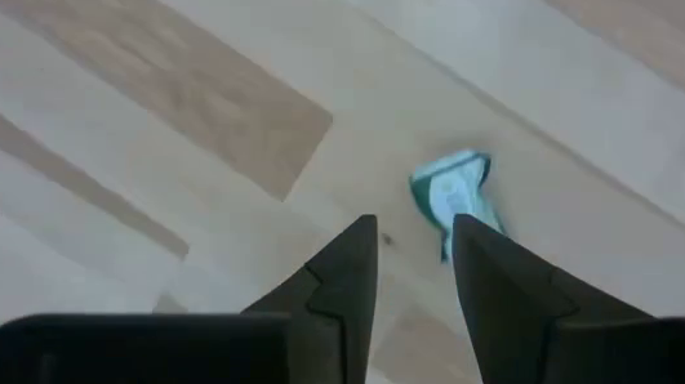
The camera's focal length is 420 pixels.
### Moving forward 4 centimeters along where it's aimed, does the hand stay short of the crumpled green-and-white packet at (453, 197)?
Yes

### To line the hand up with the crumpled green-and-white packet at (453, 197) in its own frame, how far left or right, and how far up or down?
Move the gripper 22 millimeters to the right and 20 millimeters down.

